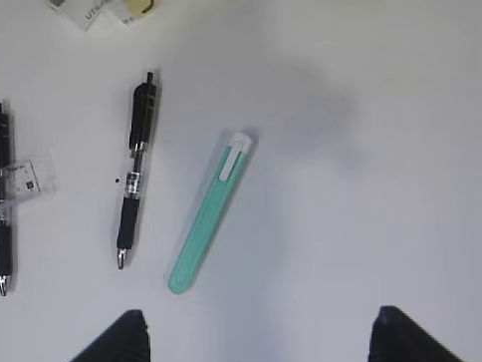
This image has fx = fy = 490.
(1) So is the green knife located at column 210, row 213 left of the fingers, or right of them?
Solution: Left
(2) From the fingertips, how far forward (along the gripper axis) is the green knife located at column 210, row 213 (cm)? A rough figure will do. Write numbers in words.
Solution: Twenty-three centimetres
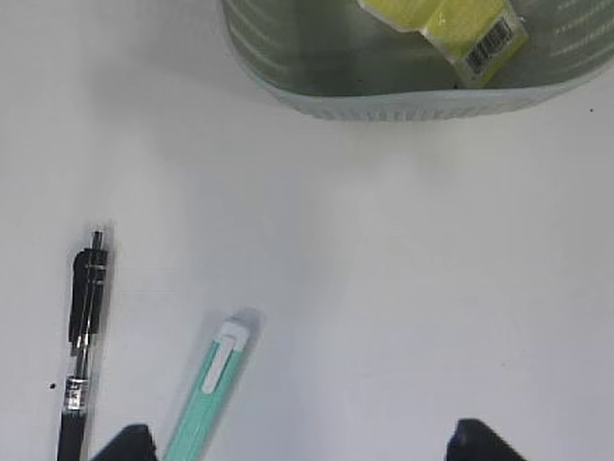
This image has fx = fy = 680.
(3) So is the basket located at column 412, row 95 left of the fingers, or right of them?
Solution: Right
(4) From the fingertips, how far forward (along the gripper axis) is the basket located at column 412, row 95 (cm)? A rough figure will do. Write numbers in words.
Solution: Thirteen centimetres
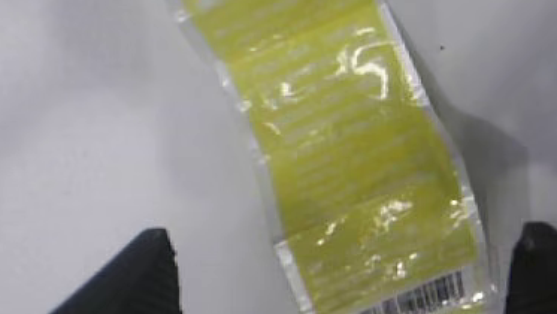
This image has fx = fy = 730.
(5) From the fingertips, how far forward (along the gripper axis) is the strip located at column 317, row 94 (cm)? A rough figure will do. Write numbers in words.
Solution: Four centimetres
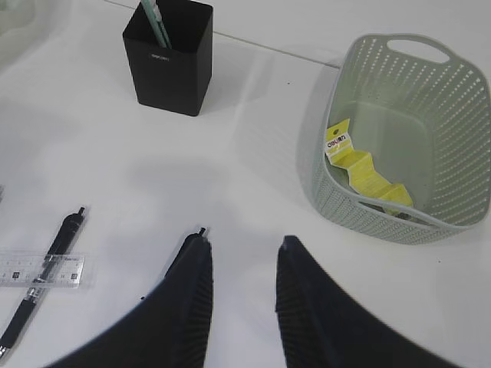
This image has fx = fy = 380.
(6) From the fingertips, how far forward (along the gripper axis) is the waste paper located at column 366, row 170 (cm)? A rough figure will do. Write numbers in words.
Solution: Twenty-eight centimetres
